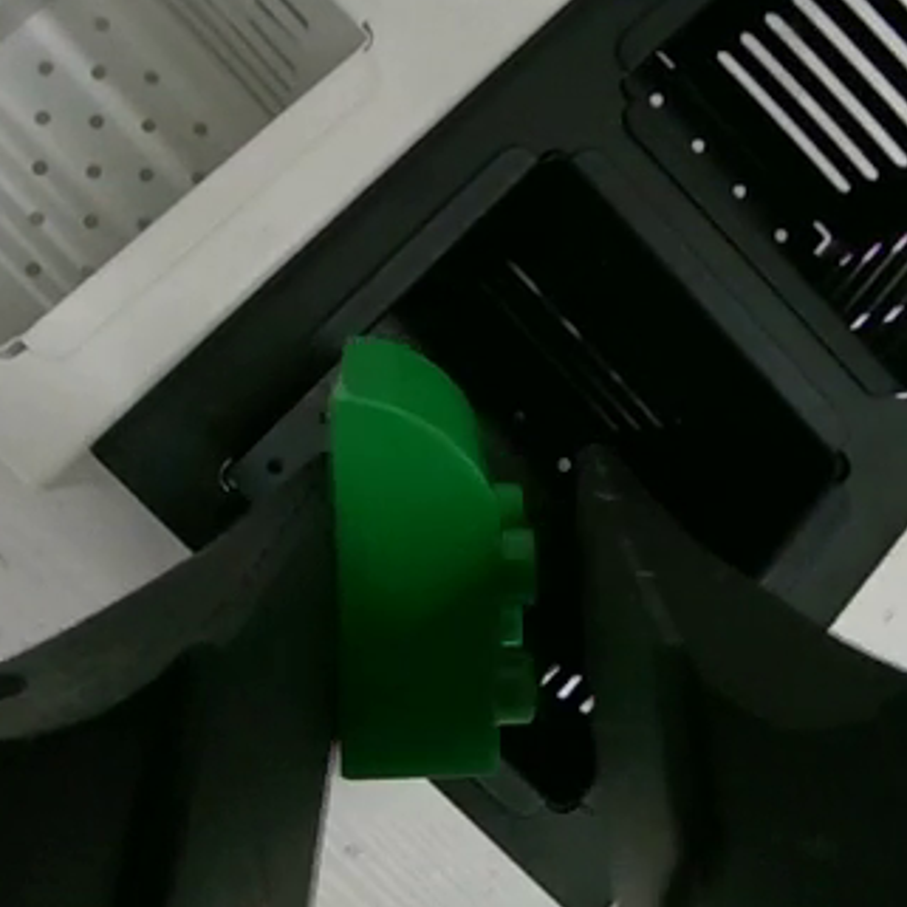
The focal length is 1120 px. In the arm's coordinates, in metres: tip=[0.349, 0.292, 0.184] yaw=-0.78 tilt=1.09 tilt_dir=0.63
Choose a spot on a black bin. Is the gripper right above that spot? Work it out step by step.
Black bin: pixel (572, 125)
Going straight down, the gripper lands at: (466, 474)
Gap right in the image ≈ 0.023 m
Gap up in the image ≈ 0.059 m
Image right, in the arm's axes = (cos(yaw), sin(yaw)) = (cos(-0.78), sin(-0.78)) = (0.711, -0.703)
Image up, in the arm's axes = (-sin(yaw), cos(yaw)) = (0.703, 0.711)
Move = gap right × image right + gap up × image up = 0.023 × (0.711, -0.703) + 0.059 × (0.703, 0.711) = (0.058, 0.026) m
Target = tip + move = (0.349, 0.292) + (0.058, 0.026) = (0.407, 0.318) m
Distance to move = √(0.058² + 0.026²) = 0.064 m
Lined up (within 0.02 m)? 0.064 ≥ 0.02, so no
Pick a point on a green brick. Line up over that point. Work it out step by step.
Green brick: pixel (416, 577)
Going straight down, the gripper lands at: (466, 474)
Gap right in the image ≈ -0.011 m
Gap up in the image ≈ -0.013 m
Image right, in the arm's axes = (cos(yaw), sin(yaw)) = (cos(-0.78), sin(-0.78)) = (0.711, -0.703)
Image up, in the arm's axes = (-sin(yaw), cos(yaw)) = (0.703, 0.711)
Move = gap right × image right + gap up × image up = -0.011 × (0.711, -0.703) + (-0.013) × (0.703, 0.711) = (-0.017, -0.002) m
Target = tip + move = (0.349, 0.292) + (-0.017, -0.002) = (0.332, 0.290) m
Distance to move = √((-0.017)² + (-0.002)²) = 0.017 m
Lined up to begin with (within 0.02 m)? 0.017 < 0.02, so yes
